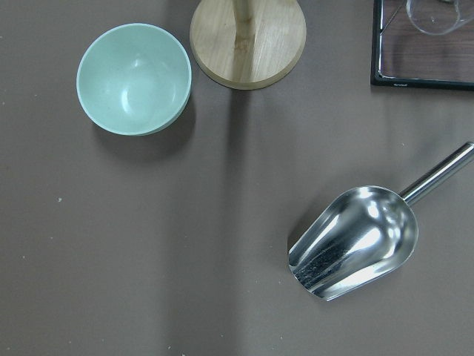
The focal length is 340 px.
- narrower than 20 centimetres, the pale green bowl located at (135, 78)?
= yes
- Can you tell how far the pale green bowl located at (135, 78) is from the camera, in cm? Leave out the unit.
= 44.2
